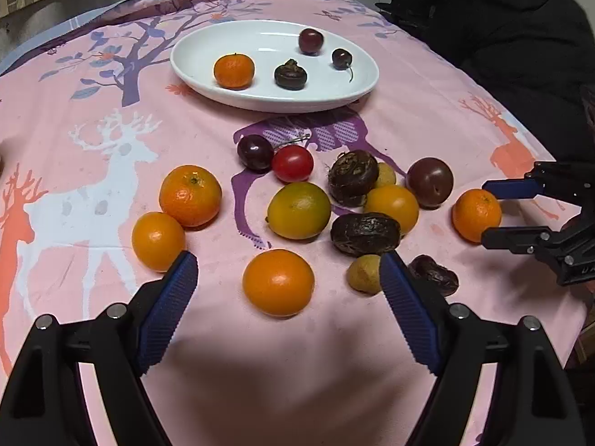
[INFO] the small orange at (x=278, y=282) span across: 37 mm
[INFO] the small orange at (x=278, y=282) z distance from camera: 132 mm
[INFO] deeper of the pink deer-print cloth and the white plate at (x=268, y=42): the white plate
